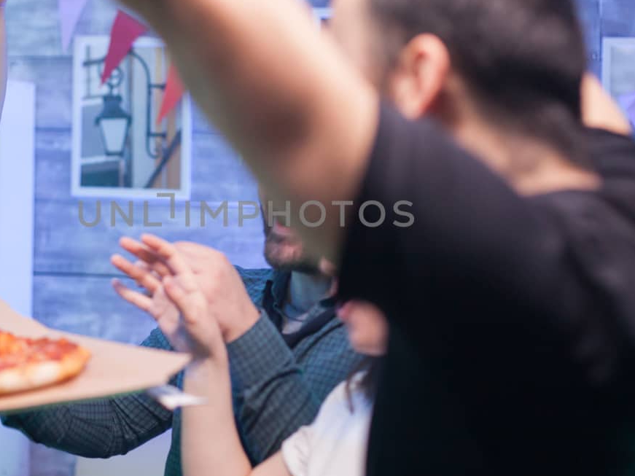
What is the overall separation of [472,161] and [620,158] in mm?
206

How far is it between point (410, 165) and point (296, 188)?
0.06m

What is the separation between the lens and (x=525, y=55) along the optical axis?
60 cm

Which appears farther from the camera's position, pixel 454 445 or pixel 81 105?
pixel 81 105

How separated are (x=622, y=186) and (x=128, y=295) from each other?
772mm

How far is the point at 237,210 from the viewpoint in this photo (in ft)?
11.0

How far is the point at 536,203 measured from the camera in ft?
1.76

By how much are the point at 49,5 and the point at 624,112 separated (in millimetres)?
1971

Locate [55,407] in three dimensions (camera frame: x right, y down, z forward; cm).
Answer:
(-41, 26, 152)

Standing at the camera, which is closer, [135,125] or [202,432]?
[202,432]

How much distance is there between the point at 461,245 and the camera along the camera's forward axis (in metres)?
0.50

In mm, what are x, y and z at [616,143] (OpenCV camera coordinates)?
(209, -67, 711)

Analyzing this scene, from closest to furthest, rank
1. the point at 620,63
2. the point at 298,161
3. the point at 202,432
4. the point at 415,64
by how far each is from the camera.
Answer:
1. the point at 298,161
2. the point at 415,64
3. the point at 202,432
4. the point at 620,63

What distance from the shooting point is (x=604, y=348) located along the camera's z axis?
0.52 metres

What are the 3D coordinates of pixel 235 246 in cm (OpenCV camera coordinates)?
(-28, 3, 334)

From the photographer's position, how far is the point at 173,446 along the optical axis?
160cm

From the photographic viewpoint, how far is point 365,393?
1.16 m

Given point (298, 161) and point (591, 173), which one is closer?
point (298, 161)

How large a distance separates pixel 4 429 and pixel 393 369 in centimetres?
285

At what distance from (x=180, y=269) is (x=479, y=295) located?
2.55 feet

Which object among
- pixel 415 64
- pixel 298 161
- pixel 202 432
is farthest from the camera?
pixel 202 432

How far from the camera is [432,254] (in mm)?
504

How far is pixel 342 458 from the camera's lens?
1119mm
